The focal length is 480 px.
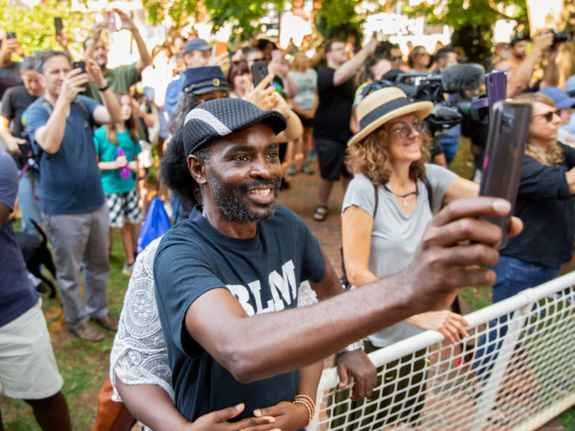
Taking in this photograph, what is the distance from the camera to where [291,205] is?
24.1 ft

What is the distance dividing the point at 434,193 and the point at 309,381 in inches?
58.7

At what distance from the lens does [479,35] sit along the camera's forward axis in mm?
19005

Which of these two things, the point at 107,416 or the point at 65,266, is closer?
the point at 107,416

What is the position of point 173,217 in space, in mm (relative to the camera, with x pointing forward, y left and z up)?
(2897, 700, -13)

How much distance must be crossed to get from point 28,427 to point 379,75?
5.40 m

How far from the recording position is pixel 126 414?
6.58 feet

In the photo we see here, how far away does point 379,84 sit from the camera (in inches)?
168

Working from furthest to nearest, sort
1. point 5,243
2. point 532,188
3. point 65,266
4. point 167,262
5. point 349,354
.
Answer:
point 65,266, point 532,188, point 5,243, point 349,354, point 167,262

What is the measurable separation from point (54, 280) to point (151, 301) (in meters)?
4.19

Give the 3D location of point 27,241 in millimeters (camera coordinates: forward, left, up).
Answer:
(4061, 2243, -222)

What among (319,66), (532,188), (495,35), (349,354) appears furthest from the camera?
(495,35)

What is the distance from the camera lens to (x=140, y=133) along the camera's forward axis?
18.5 ft

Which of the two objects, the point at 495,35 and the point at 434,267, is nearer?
the point at 434,267

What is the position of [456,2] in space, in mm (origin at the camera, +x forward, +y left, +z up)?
(10564, -3739, 4715)

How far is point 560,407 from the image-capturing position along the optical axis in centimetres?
323

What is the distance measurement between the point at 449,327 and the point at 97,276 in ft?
10.5

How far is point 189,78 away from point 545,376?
303 cm

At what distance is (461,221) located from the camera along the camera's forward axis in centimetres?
83

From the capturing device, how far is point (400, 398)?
2559mm

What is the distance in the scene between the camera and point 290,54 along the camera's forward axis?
9.10 metres

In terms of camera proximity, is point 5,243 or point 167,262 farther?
point 5,243

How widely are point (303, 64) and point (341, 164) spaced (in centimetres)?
250
